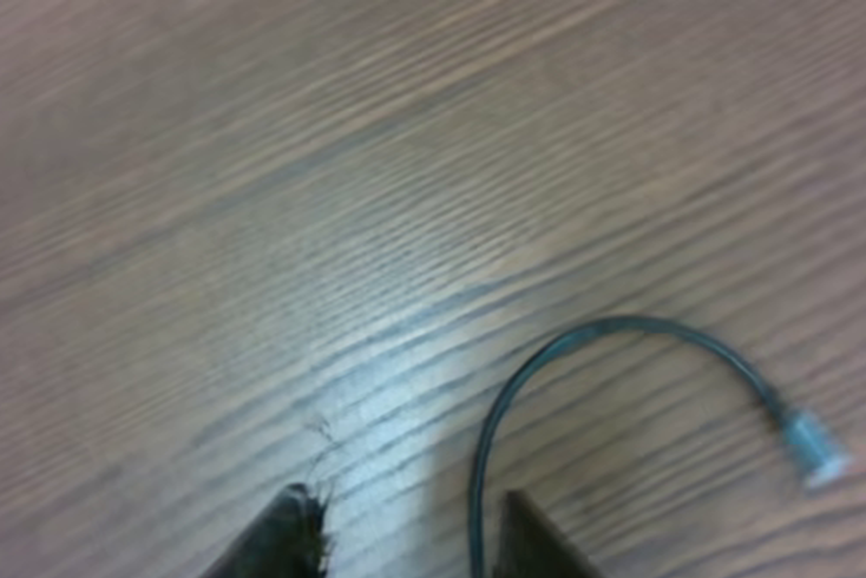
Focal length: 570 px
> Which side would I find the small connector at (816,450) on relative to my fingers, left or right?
I'd say right.
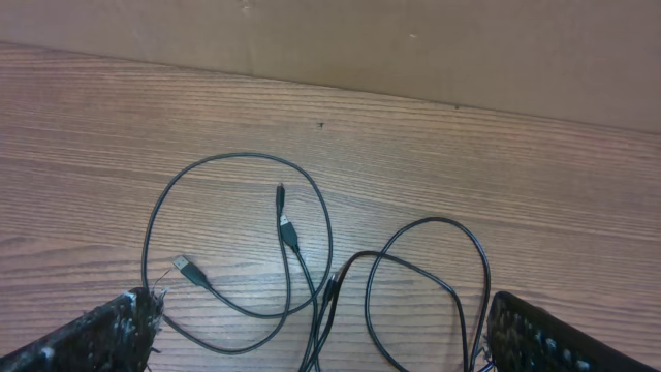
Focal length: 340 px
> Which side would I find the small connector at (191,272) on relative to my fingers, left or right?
I'd say left.
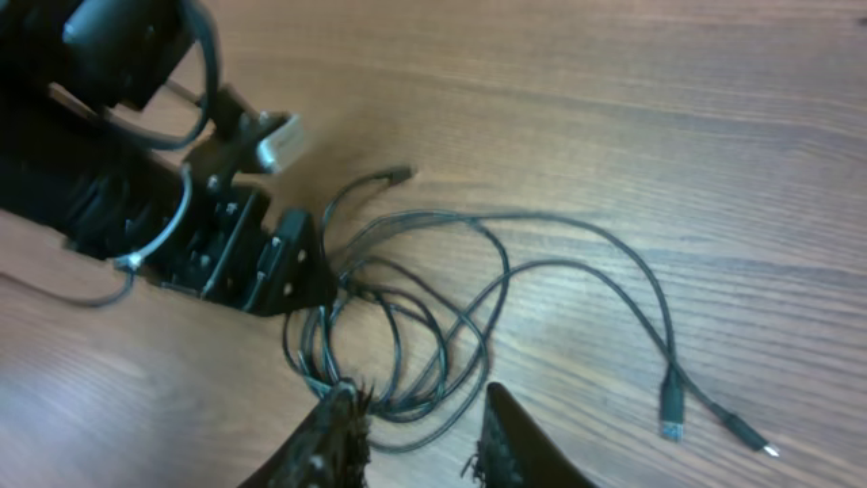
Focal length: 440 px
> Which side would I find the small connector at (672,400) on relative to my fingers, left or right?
I'd say right.
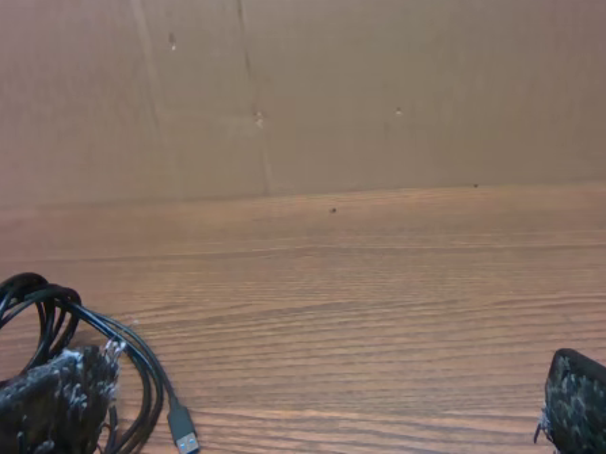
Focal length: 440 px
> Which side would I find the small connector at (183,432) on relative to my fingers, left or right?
I'd say left.
